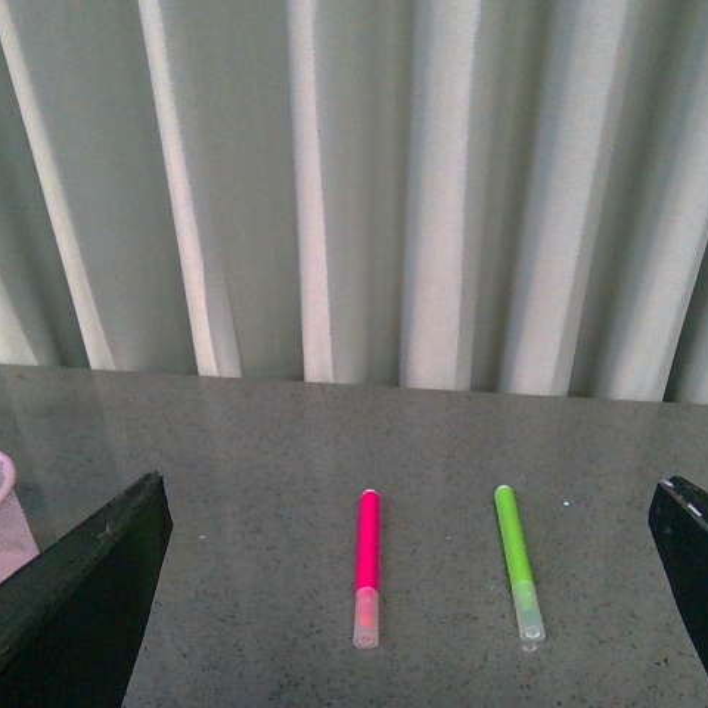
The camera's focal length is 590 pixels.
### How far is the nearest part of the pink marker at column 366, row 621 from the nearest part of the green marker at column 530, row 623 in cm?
9.0

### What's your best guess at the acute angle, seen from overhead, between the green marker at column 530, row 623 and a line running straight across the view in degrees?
87

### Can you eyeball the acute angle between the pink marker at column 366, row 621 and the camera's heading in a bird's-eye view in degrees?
2

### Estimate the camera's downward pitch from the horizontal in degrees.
28

